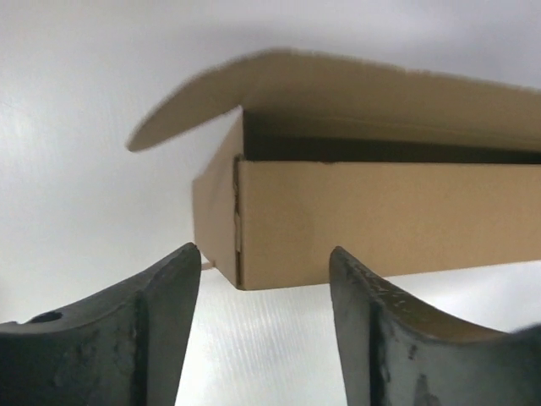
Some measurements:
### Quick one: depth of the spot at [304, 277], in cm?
17.4 centimetres

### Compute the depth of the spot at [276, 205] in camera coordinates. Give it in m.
0.168 metres

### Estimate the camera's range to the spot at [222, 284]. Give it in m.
0.344 metres

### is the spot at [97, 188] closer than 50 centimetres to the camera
yes

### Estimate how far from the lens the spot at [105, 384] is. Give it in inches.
2.7 inches

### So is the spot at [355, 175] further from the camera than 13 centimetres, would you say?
yes

